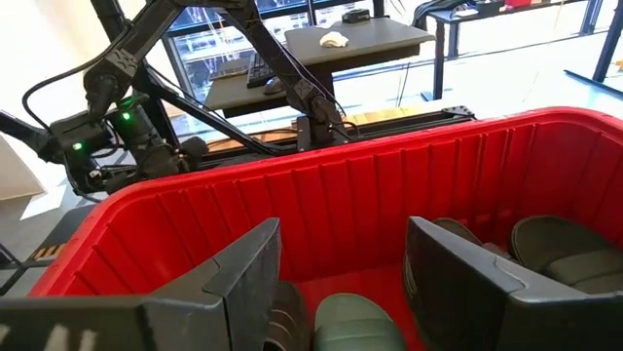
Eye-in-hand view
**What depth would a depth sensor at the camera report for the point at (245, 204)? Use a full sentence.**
The point at (245, 204) sits 14.8 inches from the camera.

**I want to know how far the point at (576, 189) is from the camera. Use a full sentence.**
The scene depth at the point at (576, 189) is 14.1 inches.

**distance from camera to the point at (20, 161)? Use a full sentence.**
The point at (20, 161) sits 81.0 inches from the camera.

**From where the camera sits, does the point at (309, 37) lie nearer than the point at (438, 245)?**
Nope.

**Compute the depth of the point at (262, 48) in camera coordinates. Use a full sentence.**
The range from the camera to the point at (262, 48) is 23.5 inches.

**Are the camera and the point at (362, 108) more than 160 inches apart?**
Nope.

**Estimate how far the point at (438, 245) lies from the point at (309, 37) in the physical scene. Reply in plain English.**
Straight-line distance, the point at (309, 37) to the point at (438, 245): 51.2 inches.

